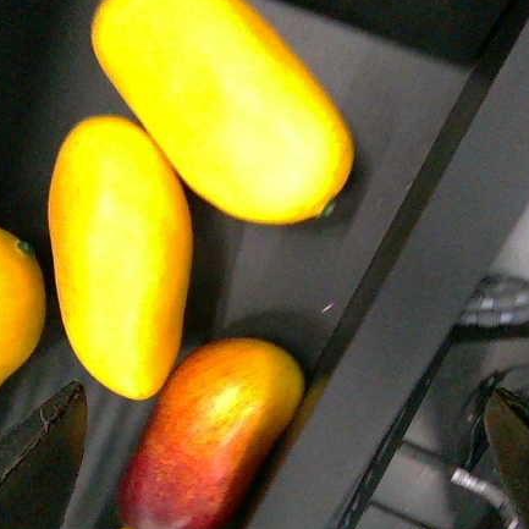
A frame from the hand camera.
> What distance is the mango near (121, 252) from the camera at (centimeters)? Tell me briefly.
Relative to the camera, the mango near (121, 252) sits at a depth of 19.3 cm.
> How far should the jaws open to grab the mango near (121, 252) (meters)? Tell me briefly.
Width-wise, the mango near (121, 252) comes in at 0.060 m.
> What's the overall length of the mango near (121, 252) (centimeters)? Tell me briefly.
Taking its longest dimension, the mango near (121, 252) measures about 12.0 cm.
